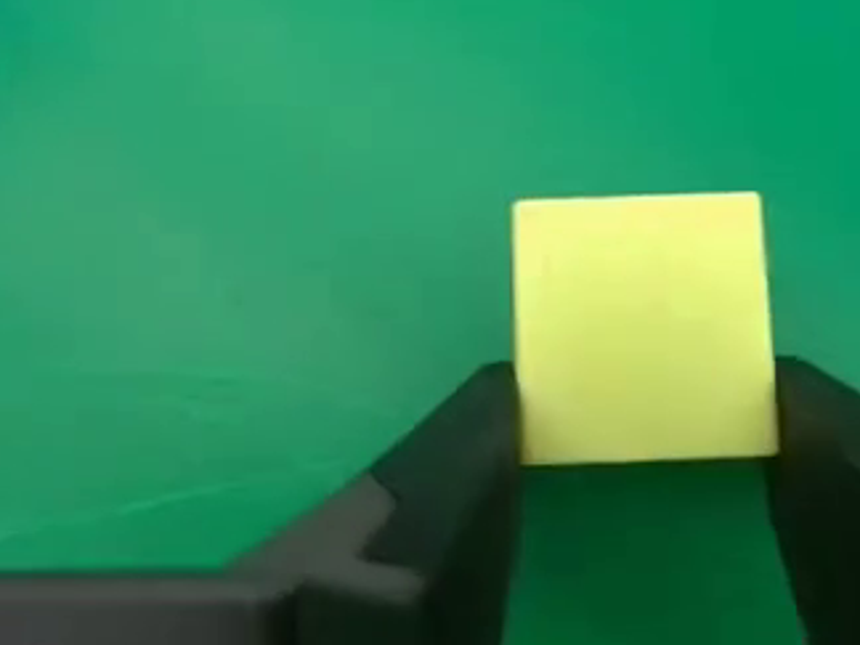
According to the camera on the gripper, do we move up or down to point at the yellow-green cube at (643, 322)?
up

